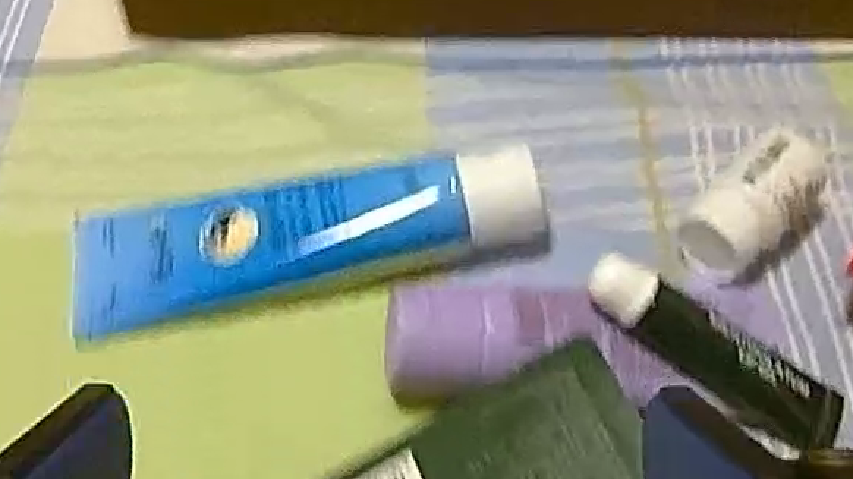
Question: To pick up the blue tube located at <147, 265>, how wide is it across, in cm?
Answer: Just about 3 cm.

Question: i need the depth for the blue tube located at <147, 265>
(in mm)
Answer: 311 mm from the camera.

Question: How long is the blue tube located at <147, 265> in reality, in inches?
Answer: Looks like 5 in.

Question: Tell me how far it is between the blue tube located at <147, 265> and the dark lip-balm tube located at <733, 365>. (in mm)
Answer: Just about 166 mm.

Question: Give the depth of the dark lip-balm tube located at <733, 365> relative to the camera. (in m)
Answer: It's about 0.27 m away.

